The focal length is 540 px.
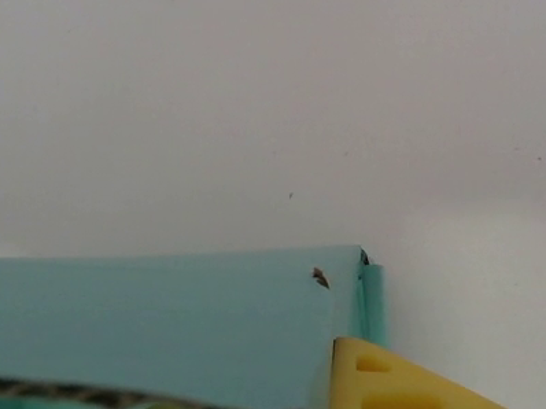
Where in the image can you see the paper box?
(121,331)

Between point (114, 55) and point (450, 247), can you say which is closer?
point (450, 247)

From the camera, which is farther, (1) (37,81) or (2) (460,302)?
(1) (37,81)

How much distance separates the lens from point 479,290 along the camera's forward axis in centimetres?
19.4

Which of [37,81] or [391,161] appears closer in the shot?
[391,161]

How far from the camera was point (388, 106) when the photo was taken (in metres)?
0.214

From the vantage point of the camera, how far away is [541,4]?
0.204 metres

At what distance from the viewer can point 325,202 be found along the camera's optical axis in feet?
0.696

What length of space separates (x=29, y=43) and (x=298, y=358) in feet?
0.754

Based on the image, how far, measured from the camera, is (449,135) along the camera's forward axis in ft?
0.677

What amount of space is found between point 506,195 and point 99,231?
16.5cm

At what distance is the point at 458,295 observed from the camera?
0.641 ft

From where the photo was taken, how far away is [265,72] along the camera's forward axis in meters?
0.227

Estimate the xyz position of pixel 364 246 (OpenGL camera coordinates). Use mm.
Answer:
(35, -16, -206)

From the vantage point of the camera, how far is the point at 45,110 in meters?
0.247

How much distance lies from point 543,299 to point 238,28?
0.544 ft

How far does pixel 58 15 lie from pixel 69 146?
6.6 cm

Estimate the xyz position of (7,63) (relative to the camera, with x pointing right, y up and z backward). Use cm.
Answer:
(-12.4, 6.6, -25.6)
